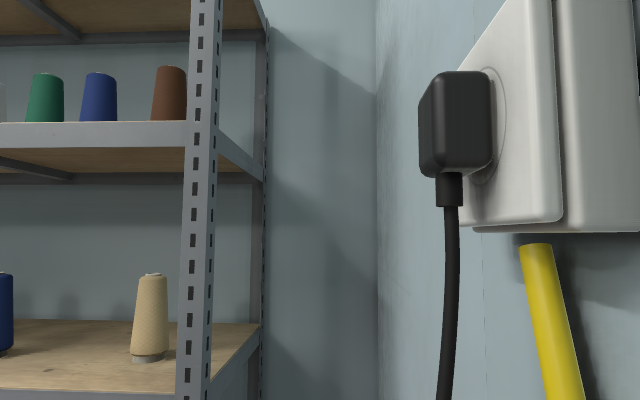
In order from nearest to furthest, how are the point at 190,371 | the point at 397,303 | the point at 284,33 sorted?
the point at 190,371 → the point at 397,303 → the point at 284,33

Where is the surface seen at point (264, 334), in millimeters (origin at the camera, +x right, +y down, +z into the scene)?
(-142, 343, 930)

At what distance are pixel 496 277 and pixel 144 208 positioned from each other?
95.6cm

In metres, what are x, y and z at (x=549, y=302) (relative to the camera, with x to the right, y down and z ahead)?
(0.087, 0.039, 0.138)

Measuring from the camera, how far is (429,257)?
383 mm

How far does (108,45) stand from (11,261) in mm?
650

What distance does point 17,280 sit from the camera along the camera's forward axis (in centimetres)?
98.1

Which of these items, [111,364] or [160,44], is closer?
[111,364]

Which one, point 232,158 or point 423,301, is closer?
point 423,301

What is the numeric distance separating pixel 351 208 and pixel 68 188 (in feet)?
2.539

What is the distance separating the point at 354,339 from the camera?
3.004ft

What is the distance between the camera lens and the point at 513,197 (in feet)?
0.421

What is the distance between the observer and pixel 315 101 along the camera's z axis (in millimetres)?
980

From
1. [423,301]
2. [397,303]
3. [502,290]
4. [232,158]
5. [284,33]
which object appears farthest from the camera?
[284,33]

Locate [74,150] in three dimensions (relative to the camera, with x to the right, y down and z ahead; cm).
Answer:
(-49.1, -9.9, 72.8)

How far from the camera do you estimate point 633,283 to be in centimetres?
11.6

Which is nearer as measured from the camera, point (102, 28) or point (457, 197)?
point (457, 197)

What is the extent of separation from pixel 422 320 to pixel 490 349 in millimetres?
195

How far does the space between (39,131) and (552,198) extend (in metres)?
0.691

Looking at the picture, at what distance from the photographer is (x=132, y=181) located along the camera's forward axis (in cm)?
98.2

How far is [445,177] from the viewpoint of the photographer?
0.500ft

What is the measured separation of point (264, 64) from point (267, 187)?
0.338m

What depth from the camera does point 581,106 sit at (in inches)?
4.42
